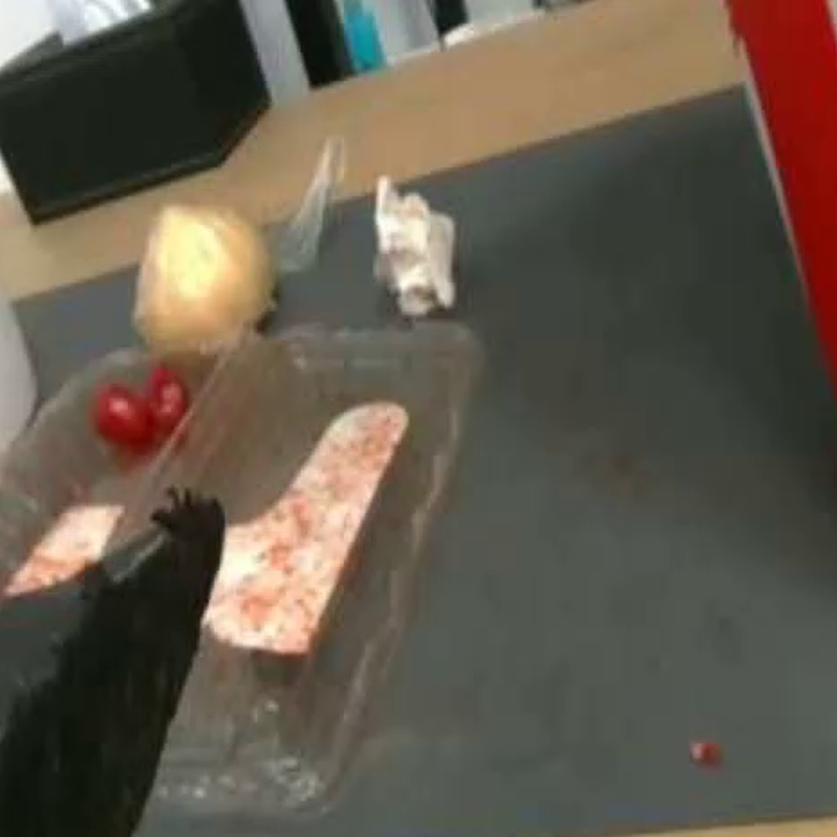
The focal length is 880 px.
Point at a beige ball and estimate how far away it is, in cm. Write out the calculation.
Location: (207, 278)
Opposite edges: (139, 276), (271, 288)
Span in pixels = √((271 − 139)² + (288 − 276)²) = 133 px
True span ≈ 6.9 cm
Distance = focal length × true span / span in pixels = 880 × 6.9 / 133 = 45.7 cm
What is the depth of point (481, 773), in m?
0.26
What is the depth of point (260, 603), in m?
0.32
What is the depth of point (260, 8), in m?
1.01
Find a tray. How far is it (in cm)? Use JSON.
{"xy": [261, 740], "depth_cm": 28.8}
